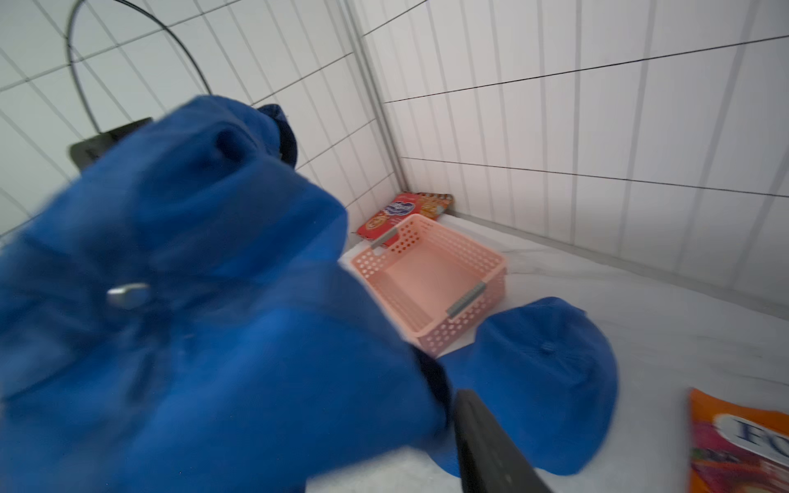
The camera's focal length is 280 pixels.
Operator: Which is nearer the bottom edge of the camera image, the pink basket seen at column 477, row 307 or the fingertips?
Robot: The fingertips.
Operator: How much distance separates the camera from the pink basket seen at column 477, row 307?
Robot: 48.6 centimeters.
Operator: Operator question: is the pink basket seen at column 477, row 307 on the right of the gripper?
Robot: Yep.
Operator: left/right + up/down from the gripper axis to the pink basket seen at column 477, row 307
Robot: Right: 16.3 centimeters / down: 21.8 centimeters.
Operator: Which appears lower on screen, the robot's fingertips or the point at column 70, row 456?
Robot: The point at column 70, row 456.
